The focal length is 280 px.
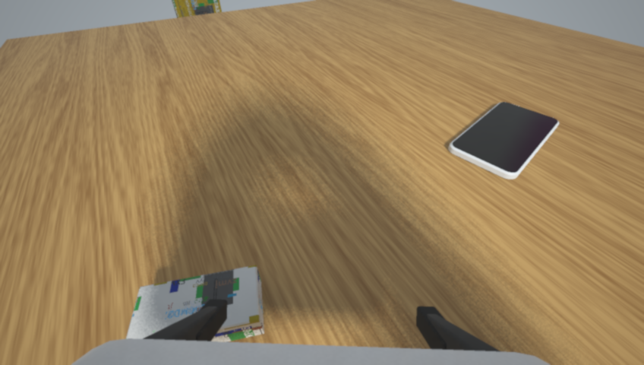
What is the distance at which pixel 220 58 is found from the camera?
1.642 feet

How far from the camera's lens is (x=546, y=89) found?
1.340 feet

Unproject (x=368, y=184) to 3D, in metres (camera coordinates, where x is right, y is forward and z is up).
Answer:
(0.044, 0.266, -0.002)

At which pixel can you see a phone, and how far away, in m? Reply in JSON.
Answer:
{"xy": [504, 139], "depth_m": 0.304}

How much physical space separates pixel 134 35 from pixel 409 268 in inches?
28.04

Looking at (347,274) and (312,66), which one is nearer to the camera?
(347,274)

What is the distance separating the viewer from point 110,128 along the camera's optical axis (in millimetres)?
336

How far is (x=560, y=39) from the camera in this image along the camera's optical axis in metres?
0.568

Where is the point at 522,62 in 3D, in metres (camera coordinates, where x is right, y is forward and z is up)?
(0.344, 0.482, 0.205)

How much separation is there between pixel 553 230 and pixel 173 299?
0.281 metres

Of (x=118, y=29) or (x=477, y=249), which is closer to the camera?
(x=477, y=249)

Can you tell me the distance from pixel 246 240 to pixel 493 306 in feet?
0.584

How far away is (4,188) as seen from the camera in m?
0.263

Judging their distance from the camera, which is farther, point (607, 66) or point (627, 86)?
point (607, 66)

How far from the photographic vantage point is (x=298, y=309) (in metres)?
0.182

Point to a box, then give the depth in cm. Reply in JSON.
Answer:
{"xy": [192, 296], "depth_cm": 16.6}

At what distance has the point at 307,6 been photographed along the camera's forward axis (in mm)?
780

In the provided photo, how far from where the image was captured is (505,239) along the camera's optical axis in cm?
22.1

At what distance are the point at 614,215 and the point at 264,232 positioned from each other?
29.3 cm
